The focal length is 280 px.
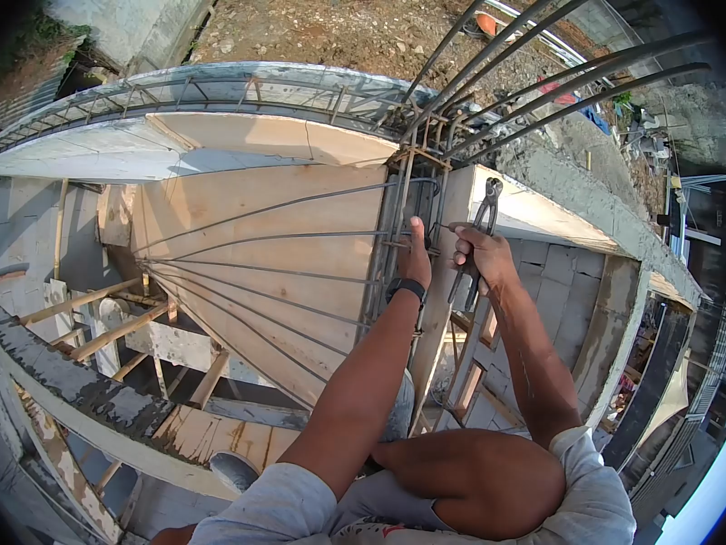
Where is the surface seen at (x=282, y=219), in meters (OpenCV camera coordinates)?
(-0.239, -0.160, 0.801)

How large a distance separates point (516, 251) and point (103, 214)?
381.7cm

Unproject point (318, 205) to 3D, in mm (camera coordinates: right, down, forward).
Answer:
(-119, -180, 724)

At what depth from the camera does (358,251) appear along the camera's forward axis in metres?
0.652

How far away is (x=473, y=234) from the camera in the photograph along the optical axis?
1.294 ft

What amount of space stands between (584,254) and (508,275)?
2.922ft

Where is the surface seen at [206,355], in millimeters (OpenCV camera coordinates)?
(-1080, 564, 1640)

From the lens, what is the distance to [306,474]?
0.696 ft

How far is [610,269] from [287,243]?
1.157 meters

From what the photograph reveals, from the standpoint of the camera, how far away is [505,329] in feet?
1.189

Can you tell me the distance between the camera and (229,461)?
1.531 feet

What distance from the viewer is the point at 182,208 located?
4.007 feet

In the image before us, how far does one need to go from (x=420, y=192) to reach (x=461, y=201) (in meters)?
0.139

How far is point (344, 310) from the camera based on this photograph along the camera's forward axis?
681 millimetres

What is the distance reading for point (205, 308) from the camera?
3.560ft

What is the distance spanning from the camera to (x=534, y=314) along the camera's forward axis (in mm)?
339
